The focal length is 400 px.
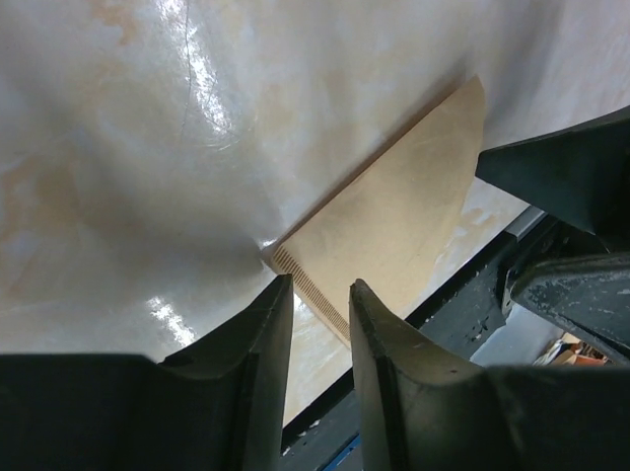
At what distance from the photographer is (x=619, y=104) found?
32.0 centimetres

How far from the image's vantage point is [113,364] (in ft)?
0.112

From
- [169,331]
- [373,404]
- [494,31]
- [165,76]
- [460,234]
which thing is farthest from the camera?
[460,234]

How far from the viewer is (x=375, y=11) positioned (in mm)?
128

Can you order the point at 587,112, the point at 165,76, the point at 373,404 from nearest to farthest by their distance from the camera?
the point at 373,404 → the point at 165,76 → the point at 587,112

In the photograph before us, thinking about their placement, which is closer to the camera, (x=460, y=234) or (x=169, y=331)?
(x=169, y=331)

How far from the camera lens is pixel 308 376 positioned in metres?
0.210

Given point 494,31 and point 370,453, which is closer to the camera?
point 370,453

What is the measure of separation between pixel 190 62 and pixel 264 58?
0.022 m

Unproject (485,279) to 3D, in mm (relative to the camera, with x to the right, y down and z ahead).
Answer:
(130, 33, 300)

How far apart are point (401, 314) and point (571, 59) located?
7.15 inches

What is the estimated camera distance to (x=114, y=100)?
9.3cm

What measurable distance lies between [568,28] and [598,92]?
3.73 inches

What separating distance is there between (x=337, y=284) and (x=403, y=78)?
0.093 metres

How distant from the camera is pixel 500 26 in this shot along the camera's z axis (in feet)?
0.568

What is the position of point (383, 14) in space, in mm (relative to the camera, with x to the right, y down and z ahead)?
(23, -73, 130)

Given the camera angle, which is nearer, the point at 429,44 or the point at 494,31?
the point at 429,44

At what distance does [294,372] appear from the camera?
0.199m

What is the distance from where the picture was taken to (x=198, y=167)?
4.50 inches

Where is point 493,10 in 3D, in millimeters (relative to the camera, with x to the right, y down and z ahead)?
(75, -95, 165)

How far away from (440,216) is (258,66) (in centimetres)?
14.0

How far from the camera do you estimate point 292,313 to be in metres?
0.142

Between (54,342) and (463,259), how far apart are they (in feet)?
0.765
